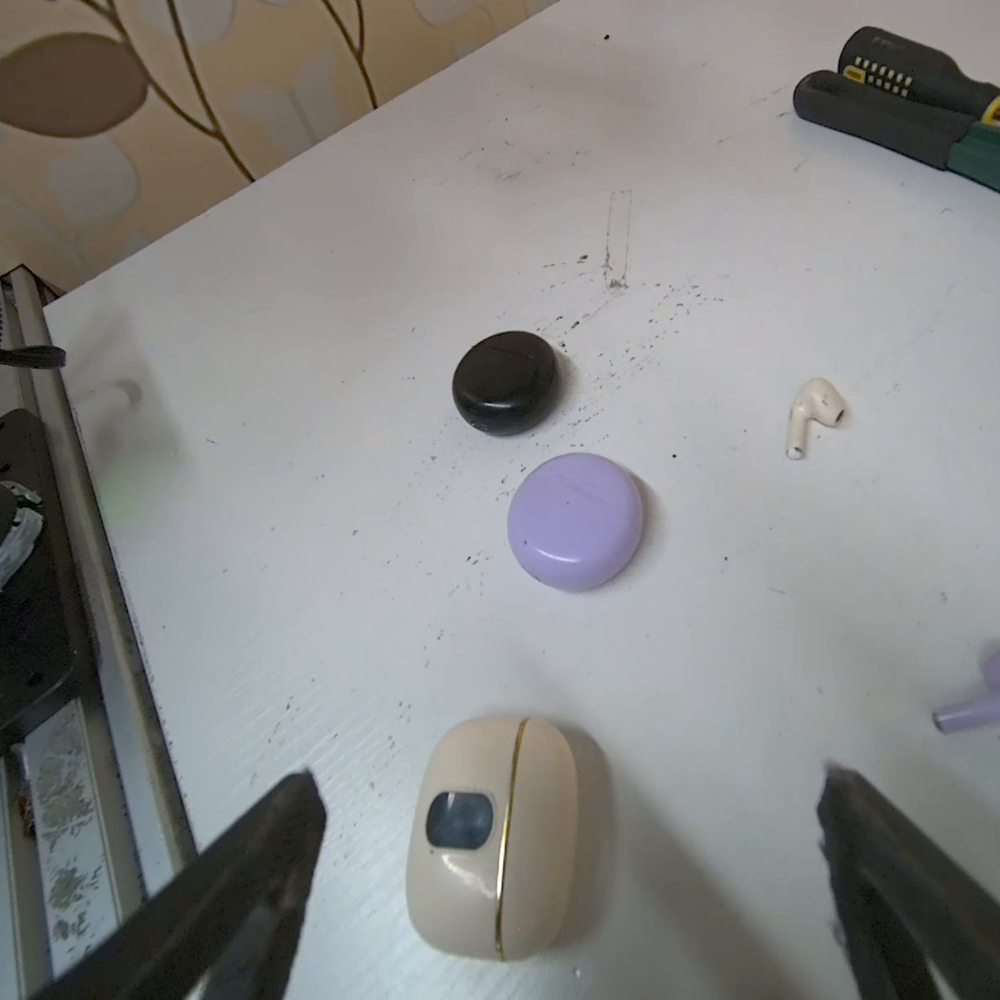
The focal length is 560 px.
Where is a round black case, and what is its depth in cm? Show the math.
Position in the image: (507, 382)
Edges: (452, 384), (561, 384)
Apparent size = 561 - 452 = 109 px
True size ~ 4.8 cm
Depth = focal length * true size / apparent size = 560 * 4.8 / 109 = 24.7 cm
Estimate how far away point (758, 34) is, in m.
0.424
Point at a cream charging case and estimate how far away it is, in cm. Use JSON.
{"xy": [494, 832], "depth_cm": 14.1}
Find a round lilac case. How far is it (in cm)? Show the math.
Position in the image: (576, 519)
Edges: (545, 584), (607, 459)
Apparent size = sqrt((607 - 545)**2 + (584 - 459)**2) = 140 px
True size ~ 4.8 cm
Depth = focal length * true size / apparent size = 560 * 4.8 / 140 = 19.2 cm
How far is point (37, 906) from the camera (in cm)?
18.2
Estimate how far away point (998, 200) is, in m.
0.267
